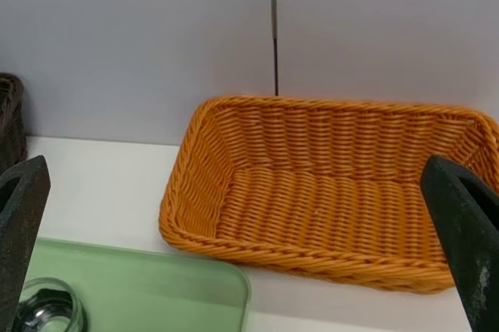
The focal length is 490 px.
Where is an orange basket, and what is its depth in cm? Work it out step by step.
Location: (293, 195)
Opposite edges: (331, 280), (348, 102)
Span in the image = sqrt((348 - 331)^2 + (280 - 102)^2) = 179 px
Physical span ≈ 18.3 cm
Depth = focal length * physical span / span in the image = 490 * 18.3 / 179 = 50.1 cm
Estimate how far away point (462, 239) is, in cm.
9.9
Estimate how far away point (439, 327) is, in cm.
43.2
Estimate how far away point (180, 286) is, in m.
0.494
